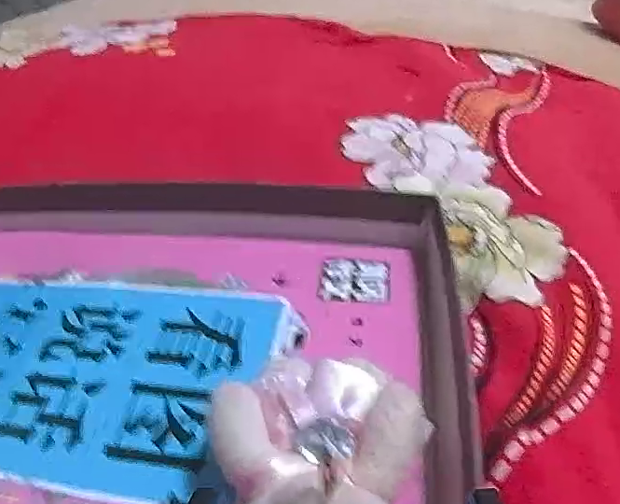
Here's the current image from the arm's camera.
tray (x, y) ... column 446, row 273
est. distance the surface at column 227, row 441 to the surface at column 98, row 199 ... 19.4 cm.
